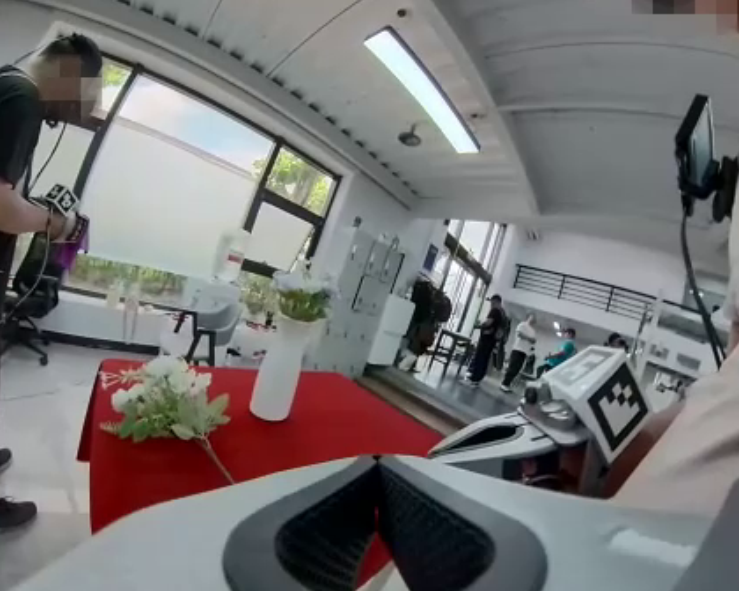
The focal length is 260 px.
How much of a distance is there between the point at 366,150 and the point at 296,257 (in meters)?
1.635

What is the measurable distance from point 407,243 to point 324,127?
81.62 inches

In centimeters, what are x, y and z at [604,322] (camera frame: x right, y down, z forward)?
(509.4, 47.0, 461.8)

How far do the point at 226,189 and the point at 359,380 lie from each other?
109.98 inches

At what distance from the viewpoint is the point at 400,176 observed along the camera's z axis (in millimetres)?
3626

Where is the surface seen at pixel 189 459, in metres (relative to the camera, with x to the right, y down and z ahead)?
(-0.294, 0.256, 0.333)

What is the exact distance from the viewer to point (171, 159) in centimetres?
221.7

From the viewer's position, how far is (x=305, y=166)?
318.6 cm

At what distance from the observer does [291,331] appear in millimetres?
558

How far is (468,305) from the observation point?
5.237m

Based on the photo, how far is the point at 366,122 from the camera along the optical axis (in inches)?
103.81

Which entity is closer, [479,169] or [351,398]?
[351,398]

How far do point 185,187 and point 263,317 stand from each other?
5.723 ft

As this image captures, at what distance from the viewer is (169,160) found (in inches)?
86.87

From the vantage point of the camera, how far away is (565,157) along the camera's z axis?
6.384 feet

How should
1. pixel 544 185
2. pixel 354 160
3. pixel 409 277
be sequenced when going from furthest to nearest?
pixel 409 277
pixel 354 160
pixel 544 185

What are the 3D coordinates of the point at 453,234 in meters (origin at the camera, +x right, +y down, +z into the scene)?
(1.523, -1.137, 4.756)

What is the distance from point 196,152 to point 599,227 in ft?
14.051

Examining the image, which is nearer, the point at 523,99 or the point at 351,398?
the point at 351,398

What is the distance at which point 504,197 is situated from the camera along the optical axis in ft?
9.903

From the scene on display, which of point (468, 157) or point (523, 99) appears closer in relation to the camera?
point (523, 99)

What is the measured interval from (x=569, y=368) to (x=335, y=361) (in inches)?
122.98

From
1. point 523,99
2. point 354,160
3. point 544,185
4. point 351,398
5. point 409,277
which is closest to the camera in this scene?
point 351,398
